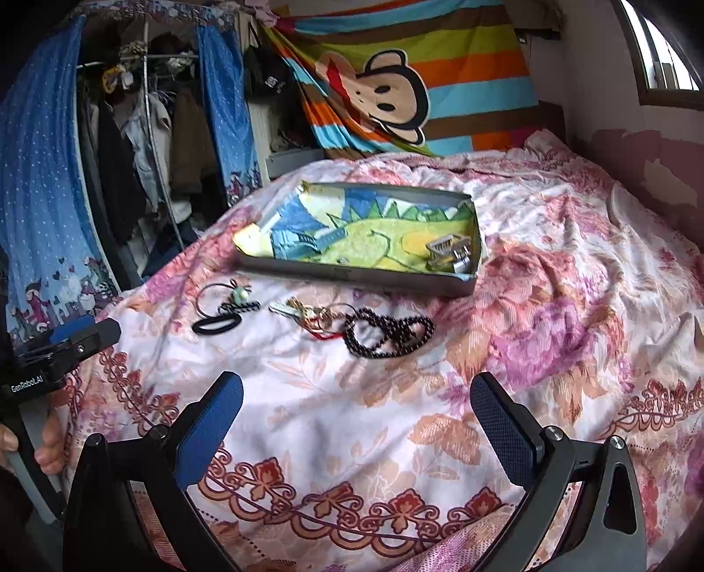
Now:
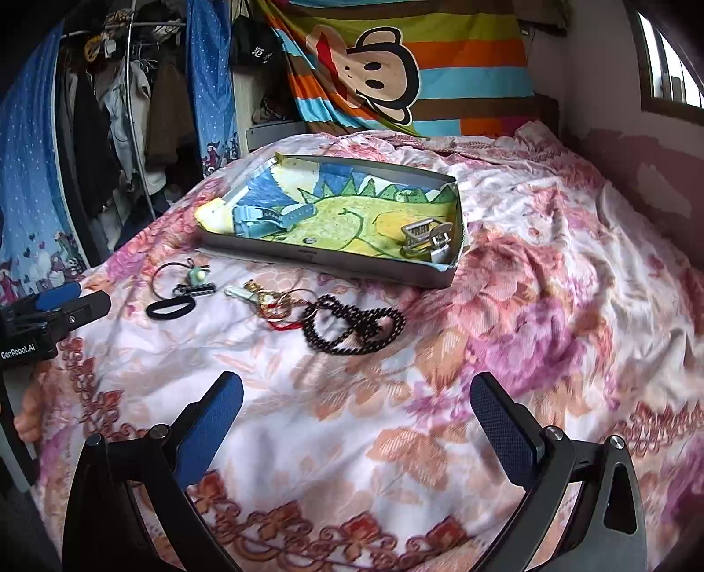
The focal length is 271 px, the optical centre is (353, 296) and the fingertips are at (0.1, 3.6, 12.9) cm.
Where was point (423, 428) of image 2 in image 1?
[456, 415]
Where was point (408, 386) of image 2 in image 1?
[441, 376]
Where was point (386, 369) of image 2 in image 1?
[422, 364]
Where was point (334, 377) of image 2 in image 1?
[376, 375]
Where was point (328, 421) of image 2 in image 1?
[374, 409]
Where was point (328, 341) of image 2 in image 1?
[367, 347]
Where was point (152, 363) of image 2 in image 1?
[202, 373]
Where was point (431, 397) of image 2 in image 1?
[462, 385]
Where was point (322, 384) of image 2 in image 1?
[366, 382]
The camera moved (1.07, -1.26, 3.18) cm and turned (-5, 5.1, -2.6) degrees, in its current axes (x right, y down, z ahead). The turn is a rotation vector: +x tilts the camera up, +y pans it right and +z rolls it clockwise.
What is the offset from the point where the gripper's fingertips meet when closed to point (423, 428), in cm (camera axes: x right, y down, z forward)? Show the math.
In image 1: (456, 415)
Lens distortion: noticeable, but triangulation still works here
With the camera's turn undone = (456, 415) rotated by (5, -5.1, 2.6) degrees = (422, 389)
Parallax in y = 389 − 428 = -39 px
Pixels from centre = 389 − 296 = 93 px
Depth = (focal length × move down − pixels from centre × move ahead) ÷ parallax = (271 × (-1.26) − 93 × 3.18) ÷ (-39) = (-341.46 − 295.74) ÷ (-39) = -637.2 ÷ (-39) = 16.3 cm
Right of the camera ≈ 4.7 cm
Down from the camera ≈ 8.9 cm
Offset = (right, down, depth) − fingertips = (4.7, 8.9, 16.3) − (0.1, 3.6, 12.9) = (4.6, 5.3, 3.4) cm
Would closing now pinch that exact spot? no
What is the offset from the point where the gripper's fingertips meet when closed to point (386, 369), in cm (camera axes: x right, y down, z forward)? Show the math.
In image 1: (422, 364)
Lens distortion: small
With the camera's turn undone = (422, 364) rotated by (5, -5.1, 2.6) degrees = (393, 341)
Parallax in y = 341 − 369 = -28 px
Pixels from centre = 341 − 296 = 45 px
Depth = (focal length × move down − pixels from centre × move ahead) ÷ parallax = (271 × (-1.26) − 45 × 3.18) ÷ (-28) = (-341.46 − 143.1) ÷ (-28) = -484.56 ÷ (-28) = 17.3 cm
Right of the camera ≈ 2.2 cm
Down from the camera ≈ 4.8 cm
Offset = (right, down, depth) − fingertips = (2.2, 4.8, 17.3) − (0.1, 3.6, 12.9) = (2.1, 1.2, 4.4) cm
Would closing now pinch that exact spot? no
